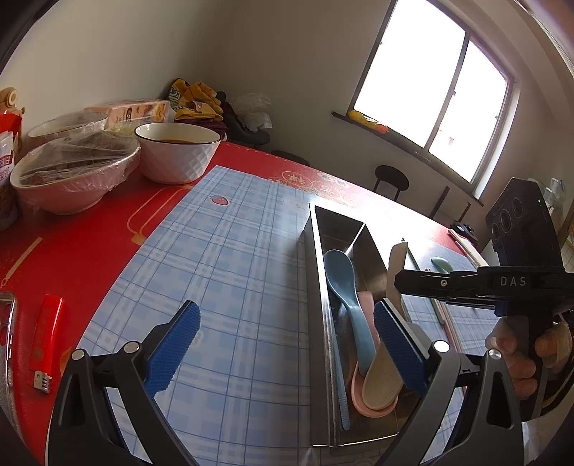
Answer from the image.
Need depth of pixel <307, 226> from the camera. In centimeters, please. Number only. 29.4
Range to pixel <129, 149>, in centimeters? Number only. 20.2
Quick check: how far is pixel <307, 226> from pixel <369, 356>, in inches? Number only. 7.3
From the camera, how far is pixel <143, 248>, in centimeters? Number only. 18.9
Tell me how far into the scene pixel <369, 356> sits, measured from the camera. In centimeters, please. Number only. 15.6
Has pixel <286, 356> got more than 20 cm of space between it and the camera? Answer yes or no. no
